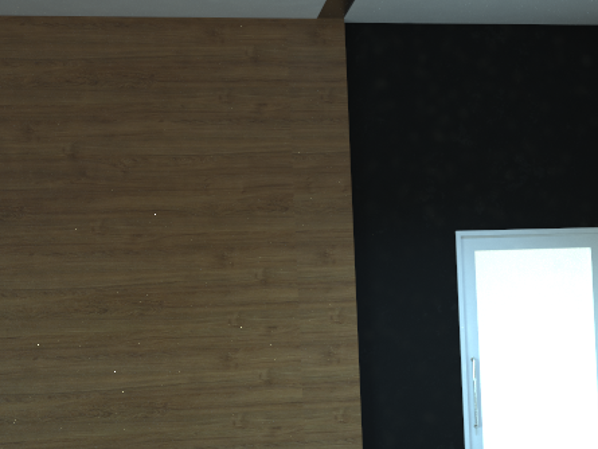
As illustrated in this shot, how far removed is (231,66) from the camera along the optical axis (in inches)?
339

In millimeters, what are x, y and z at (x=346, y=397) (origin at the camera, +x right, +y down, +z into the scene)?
(336, 1238, 8465)

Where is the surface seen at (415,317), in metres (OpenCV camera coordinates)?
(0.86, 0.69, 8.70)

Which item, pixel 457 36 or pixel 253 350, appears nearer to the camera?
pixel 253 350

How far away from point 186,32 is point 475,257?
264 centimetres

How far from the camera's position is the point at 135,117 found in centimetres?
849

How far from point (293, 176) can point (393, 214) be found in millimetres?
794

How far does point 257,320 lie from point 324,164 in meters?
1.22

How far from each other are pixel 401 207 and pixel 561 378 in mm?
1767

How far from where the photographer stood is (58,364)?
8.23 meters

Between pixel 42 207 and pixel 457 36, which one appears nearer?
pixel 42 207

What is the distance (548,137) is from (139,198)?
3088mm

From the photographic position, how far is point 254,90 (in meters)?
8.62

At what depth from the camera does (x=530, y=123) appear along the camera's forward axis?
8.97 metres

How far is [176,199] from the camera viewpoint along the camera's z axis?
8.46 metres

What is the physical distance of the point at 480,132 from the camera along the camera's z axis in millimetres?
8910

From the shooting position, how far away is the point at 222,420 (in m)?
8.34

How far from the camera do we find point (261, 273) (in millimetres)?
8489

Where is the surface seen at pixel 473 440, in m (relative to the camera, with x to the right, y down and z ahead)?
(1.29, 1.59, 8.66)

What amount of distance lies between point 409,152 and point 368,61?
0.73m
